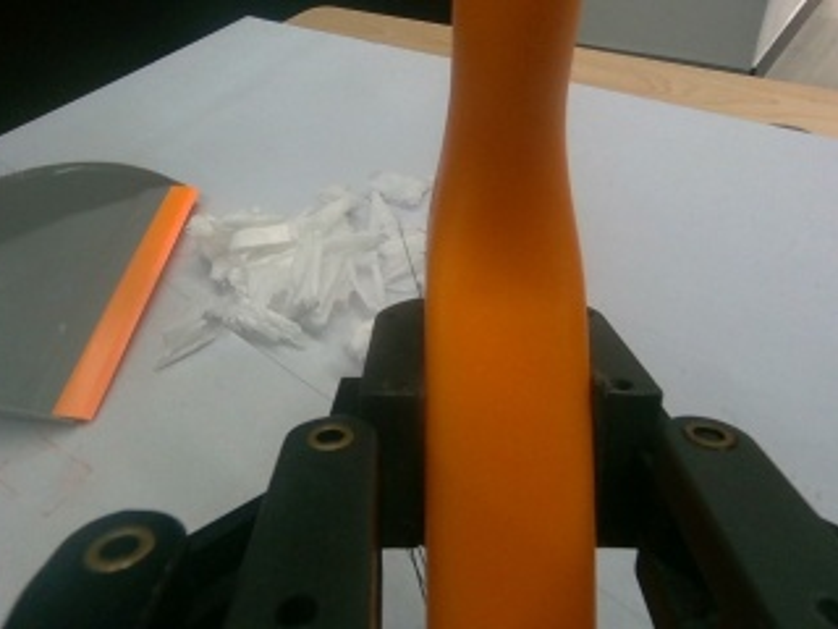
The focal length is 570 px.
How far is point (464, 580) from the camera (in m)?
0.070
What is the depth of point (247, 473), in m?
0.230
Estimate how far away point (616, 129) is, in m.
0.366
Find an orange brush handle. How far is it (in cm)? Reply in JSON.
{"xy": [509, 425], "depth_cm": 7.5}
